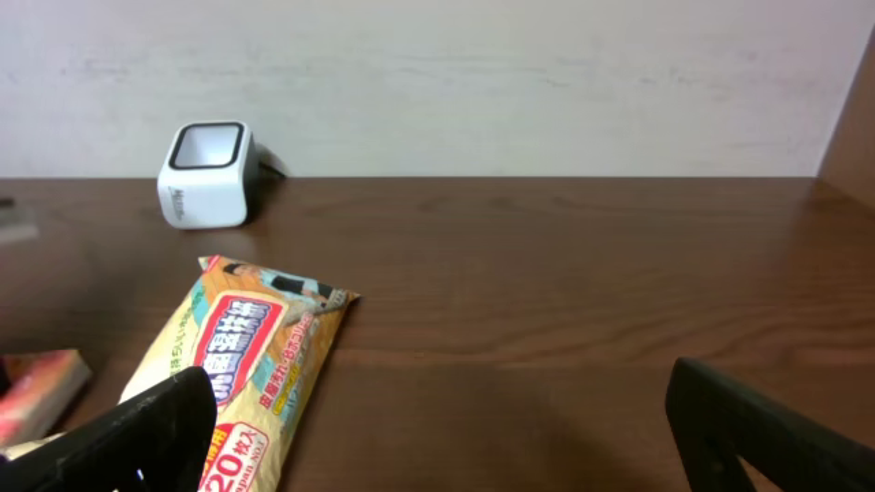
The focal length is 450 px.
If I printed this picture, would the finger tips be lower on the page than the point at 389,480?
No.
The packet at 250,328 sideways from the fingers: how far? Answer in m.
0.113 m to the left.
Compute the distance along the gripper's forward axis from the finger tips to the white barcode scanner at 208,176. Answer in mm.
374 mm.
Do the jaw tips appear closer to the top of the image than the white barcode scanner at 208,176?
No.
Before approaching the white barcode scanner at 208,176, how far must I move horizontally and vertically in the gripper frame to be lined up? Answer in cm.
23.7 cm to the left; 5.6 cm down.
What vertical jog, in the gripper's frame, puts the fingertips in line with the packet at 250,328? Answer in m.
0.089 m down.
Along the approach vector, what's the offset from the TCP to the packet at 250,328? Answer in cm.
15.3 cm.
